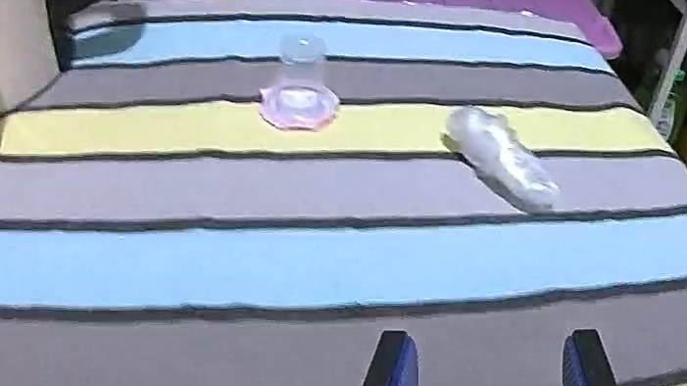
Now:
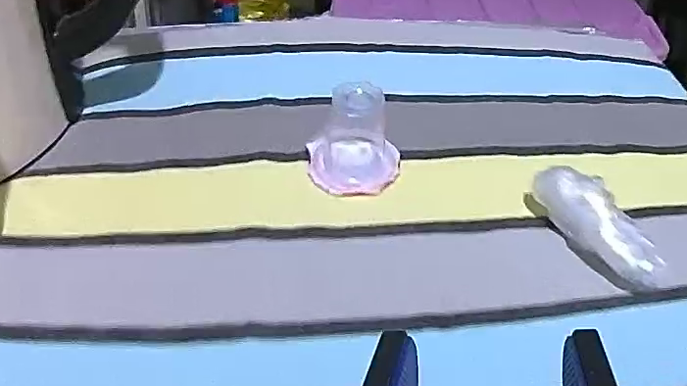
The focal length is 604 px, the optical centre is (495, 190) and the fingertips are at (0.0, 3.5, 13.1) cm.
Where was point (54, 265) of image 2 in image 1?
[42, 175]
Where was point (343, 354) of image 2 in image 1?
[276, 243]
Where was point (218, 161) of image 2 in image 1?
[185, 101]
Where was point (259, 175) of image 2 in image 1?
[218, 113]
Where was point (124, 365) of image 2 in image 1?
[95, 248]
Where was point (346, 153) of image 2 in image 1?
[294, 98]
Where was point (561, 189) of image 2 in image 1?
[468, 124]
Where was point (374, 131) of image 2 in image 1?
[317, 81]
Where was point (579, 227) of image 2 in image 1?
[483, 156]
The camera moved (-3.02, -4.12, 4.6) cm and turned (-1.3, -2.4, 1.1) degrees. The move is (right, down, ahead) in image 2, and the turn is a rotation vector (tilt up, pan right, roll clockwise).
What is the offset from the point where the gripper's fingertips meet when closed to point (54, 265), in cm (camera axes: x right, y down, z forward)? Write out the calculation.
In image 1: (42, 175)
Lens distortion: too large to triangulate
Estimated depth ≈ 21.1 cm
Right of the camera ≈ -19.3 cm
Down from the camera ≈ 3.3 cm
From the fingertips = (right, down, depth) − fingertips = (-19.3, 3.3, 21.1) − (0.0, 3.5, 13.1) = (-19.3, -0.2, 8.0) cm
Between the fingers? no
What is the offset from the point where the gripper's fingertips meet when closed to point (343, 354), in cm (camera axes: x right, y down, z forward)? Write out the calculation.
In image 1: (276, 243)
Lens distortion: small
Without the rotation = (276, 243) rotated by (1.3, 2.4, -1.1) degrees = (305, 232)
Parallax in y = 232 − 354 = -122 px
Pixels from centre = 232 − 190 = 42 px
Depth = (focal length × move down − pixels from centre × move ahead) / parallax = (604 × (-4.12) − 42 × 4.6) / (-122) = (-2488.48 − 193.2) / (-122) = -2681.68 / (-122) = 22.0 cm
Right of the camera ≈ -5.8 cm
Down from the camera ≈ 6.3 cm
From the fingertips = (right, down, depth) − fingertips = (-5.8, 6.3, 22.0) − (0.0, 3.5, 13.1) = (-5.8, 2.8, 8.9) cm
Between the fingers? no
